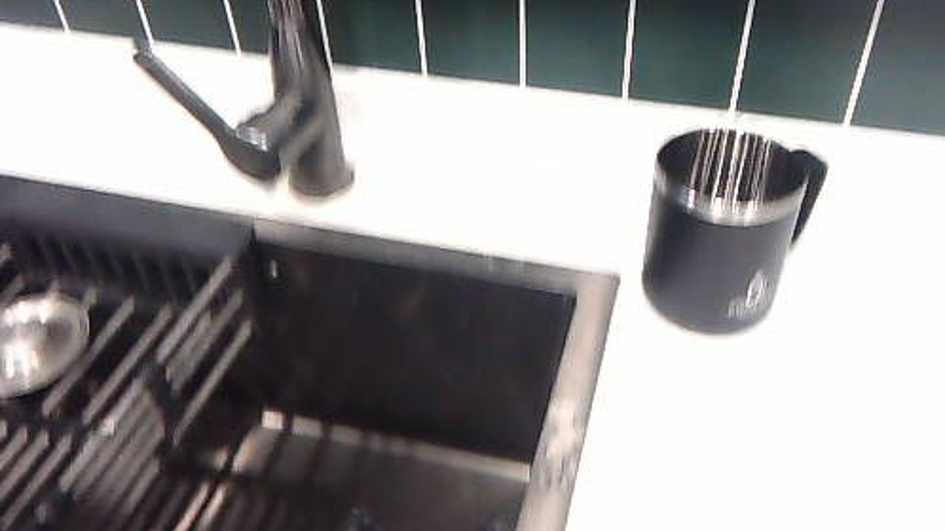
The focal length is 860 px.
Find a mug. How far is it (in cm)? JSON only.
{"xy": [739, 175], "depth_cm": 52.3}
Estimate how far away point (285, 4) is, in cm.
55.0
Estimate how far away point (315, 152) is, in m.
0.62
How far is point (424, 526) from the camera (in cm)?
65.7
